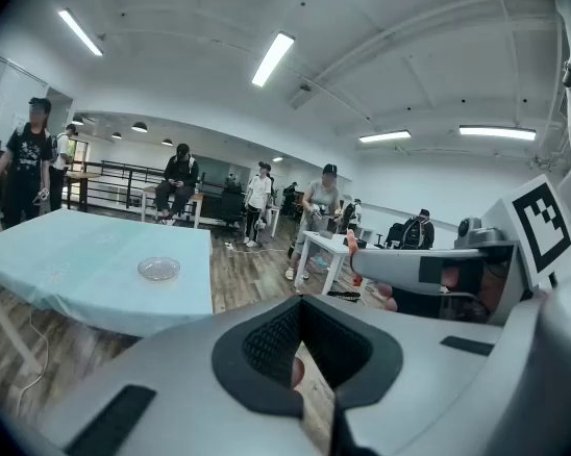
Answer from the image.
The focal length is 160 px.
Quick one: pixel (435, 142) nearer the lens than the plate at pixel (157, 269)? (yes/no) No
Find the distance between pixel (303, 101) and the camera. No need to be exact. 2.9 m
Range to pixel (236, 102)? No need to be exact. 2.8 m
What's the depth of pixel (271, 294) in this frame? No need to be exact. 1.7 m
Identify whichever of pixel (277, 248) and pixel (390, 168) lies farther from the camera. Pixel (390, 168)
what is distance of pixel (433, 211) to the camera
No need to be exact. 2.9 m
